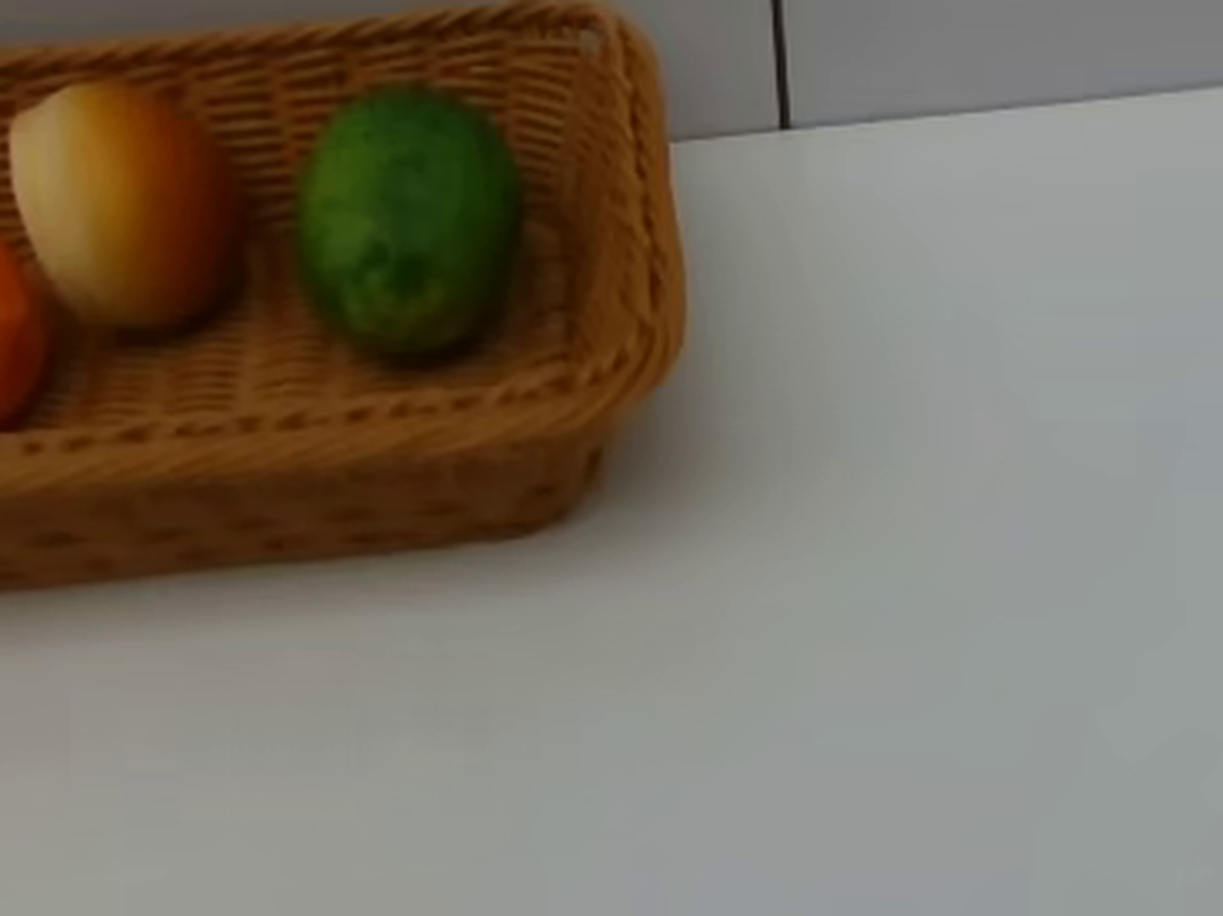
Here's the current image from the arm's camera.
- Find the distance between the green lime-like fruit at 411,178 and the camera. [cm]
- 49.0 cm
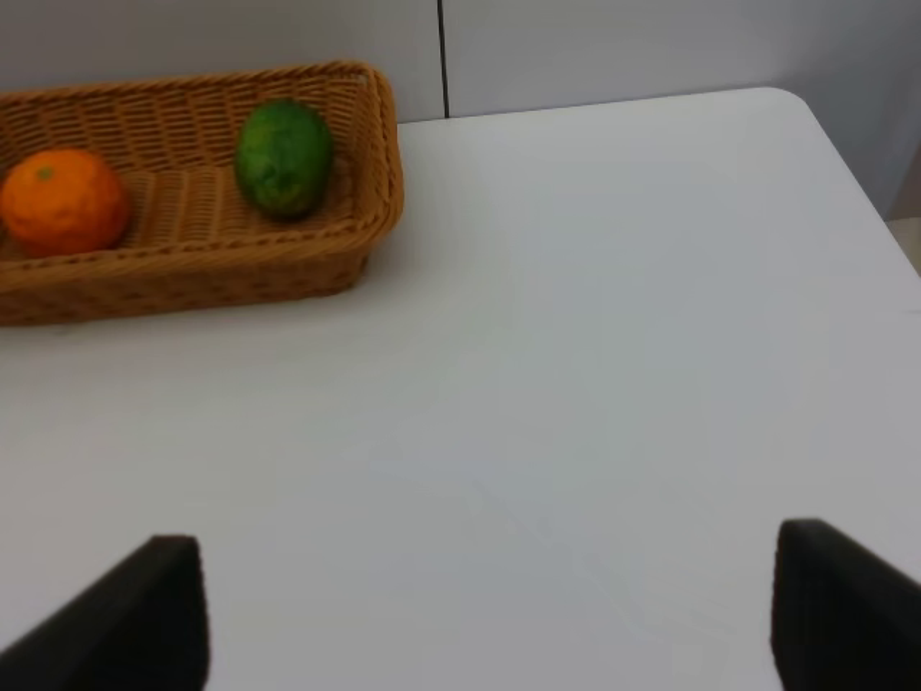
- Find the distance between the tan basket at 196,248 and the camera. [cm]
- 44.8 cm
